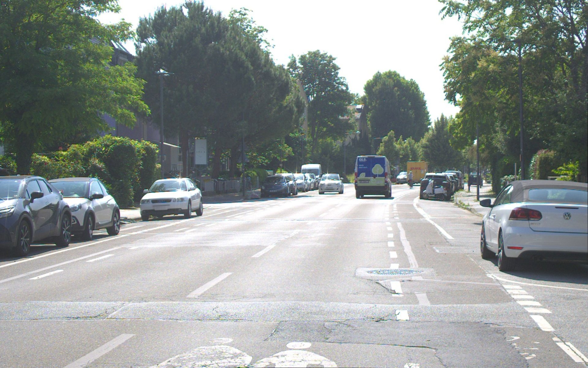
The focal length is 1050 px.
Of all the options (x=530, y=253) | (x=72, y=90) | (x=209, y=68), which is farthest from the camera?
(x=209, y=68)

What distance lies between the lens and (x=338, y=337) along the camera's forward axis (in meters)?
9.48

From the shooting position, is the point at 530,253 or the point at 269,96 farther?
the point at 269,96

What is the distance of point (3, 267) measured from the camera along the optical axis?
681 inches

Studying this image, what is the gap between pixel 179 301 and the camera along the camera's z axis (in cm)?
1179

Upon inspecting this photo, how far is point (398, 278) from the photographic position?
14.9 metres

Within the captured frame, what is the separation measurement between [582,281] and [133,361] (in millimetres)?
8564

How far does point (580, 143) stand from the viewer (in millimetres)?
30593

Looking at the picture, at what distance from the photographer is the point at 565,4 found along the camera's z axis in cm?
3259

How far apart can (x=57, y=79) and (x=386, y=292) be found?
23.9 meters

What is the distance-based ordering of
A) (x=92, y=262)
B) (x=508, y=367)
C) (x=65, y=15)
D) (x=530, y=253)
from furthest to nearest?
(x=65, y=15)
(x=92, y=262)
(x=530, y=253)
(x=508, y=367)

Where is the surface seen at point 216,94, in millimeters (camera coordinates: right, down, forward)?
(-4704, -5257, 65203)

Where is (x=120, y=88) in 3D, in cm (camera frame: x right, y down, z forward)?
(-641, -340, 3931)

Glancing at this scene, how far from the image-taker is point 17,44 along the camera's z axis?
39.2 meters

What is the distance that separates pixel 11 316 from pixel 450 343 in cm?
463

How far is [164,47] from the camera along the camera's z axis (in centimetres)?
6521

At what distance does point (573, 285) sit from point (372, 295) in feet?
9.99

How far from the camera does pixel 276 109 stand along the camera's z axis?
72.3 metres

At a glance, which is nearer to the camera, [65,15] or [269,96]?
[65,15]

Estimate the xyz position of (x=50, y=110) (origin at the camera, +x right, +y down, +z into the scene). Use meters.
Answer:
(-8.13, -2.32, 35.35)

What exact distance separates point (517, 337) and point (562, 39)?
25234 millimetres

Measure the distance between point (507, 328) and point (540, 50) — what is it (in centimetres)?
2601

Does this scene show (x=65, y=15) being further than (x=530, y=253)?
Yes
